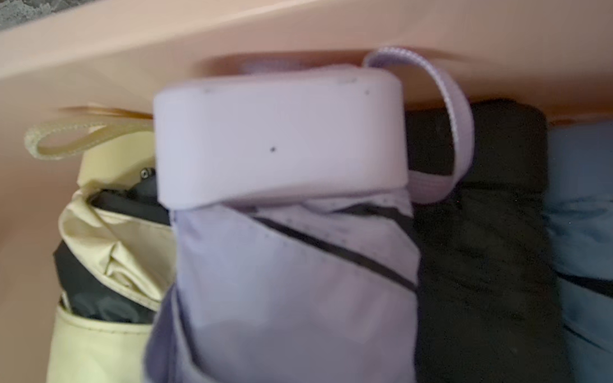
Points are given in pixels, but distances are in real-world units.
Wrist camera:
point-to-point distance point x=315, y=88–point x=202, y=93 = 0.020 metres
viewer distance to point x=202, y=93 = 0.067 metres
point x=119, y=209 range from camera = 0.119 metres
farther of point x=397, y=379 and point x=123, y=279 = point x=123, y=279
